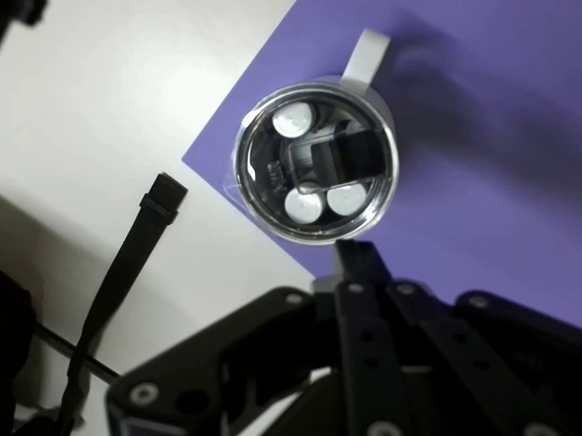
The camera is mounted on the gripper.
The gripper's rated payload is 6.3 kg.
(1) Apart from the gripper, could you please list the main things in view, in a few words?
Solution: Mug with clear lid, white round objects, purple sheet, black strap, white surface
(2) How much farther away does the point at column 127, row 304 sit than the point at column 463, row 326? A rough figure will do. Use a full sentence.
Solution: The range offset of the point at column 127, row 304 beyond the point at column 463, row 326 is 311 mm.
(3) Okay, the point at column 194, row 54 versus the point at column 553, row 324: which one's closer to the camera? Use a full sentence.
Solution: Looking at the point at column 194, row 54 and the point at column 553, row 324, the camera sits closer to the point at column 553, row 324.
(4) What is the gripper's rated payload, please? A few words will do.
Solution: 6.3 kg
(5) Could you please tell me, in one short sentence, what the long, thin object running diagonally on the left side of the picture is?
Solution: It is a black strap.
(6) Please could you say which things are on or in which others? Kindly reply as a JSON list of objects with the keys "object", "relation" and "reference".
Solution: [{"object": "mug", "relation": "on", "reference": "purple sheet"}, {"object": "white round objects", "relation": "in", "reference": "mug"}]
(7) Give the depth of the cup at column 277, row 169 relative to the camera. A rough figure will do. Use a full sentence.
Solution: The estimated depth of the cup at column 277, row 169 from the camera is 238 mm.
(8) What's the 3D distance the point at column 194, row 54 to the cup at column 277, row 169? A rough figure will do. Use a full sentence.
Solution: The point at column 194, row 54 and the cup at column 277, row 169 sit about 140 mm from each other.
